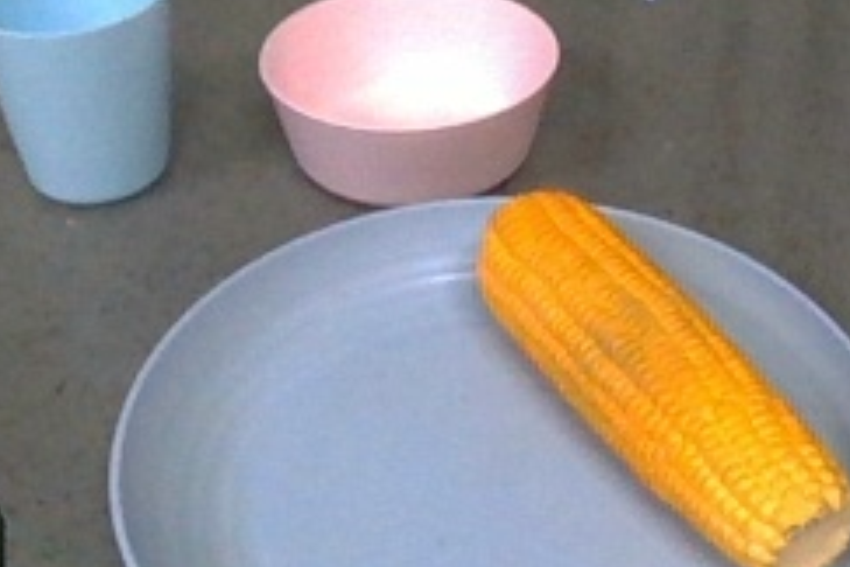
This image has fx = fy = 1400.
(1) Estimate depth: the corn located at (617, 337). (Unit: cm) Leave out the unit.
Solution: 41.0
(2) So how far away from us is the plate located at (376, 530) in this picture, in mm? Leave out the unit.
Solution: 405
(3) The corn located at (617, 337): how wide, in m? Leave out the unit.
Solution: 0.047
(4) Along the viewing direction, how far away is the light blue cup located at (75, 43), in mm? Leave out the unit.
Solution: 507
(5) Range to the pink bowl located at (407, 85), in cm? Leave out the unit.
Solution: 61.8
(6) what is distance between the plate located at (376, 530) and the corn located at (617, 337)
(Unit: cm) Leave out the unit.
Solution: 9.0
